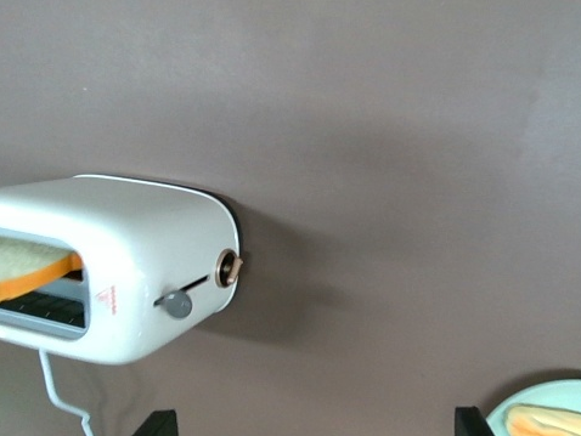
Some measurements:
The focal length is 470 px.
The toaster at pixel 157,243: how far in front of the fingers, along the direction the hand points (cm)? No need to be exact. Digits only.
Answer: 23
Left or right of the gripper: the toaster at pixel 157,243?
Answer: left
